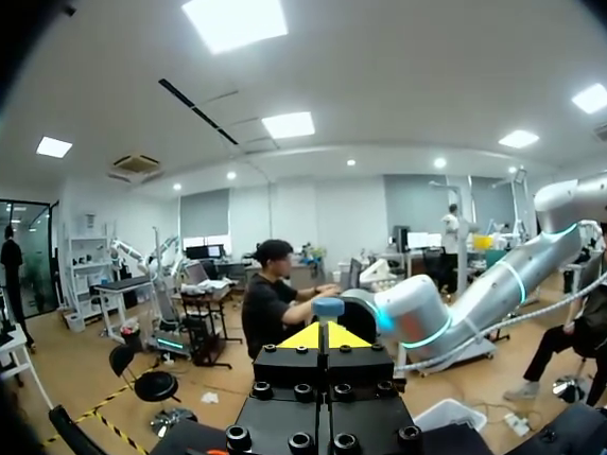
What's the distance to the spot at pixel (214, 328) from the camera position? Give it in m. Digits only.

2.578

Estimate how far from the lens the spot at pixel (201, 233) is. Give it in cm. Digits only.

539.1

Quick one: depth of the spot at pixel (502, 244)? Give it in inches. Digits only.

105.3

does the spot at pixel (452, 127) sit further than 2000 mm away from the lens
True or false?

True

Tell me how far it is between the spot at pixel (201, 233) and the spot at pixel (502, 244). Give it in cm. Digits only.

654.2

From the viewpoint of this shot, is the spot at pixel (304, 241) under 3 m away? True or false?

False

